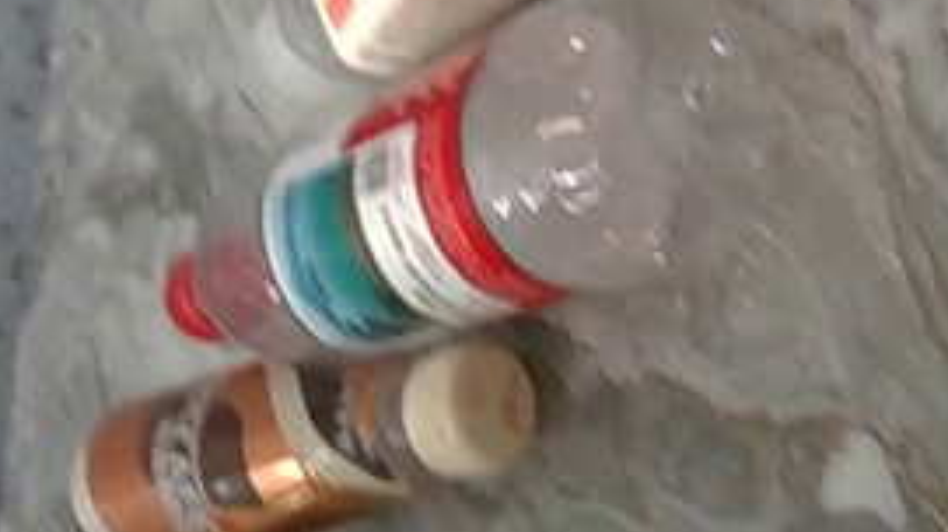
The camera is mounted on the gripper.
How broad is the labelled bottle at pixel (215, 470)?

1.8 inches.

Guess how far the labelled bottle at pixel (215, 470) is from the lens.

14.5 inches.

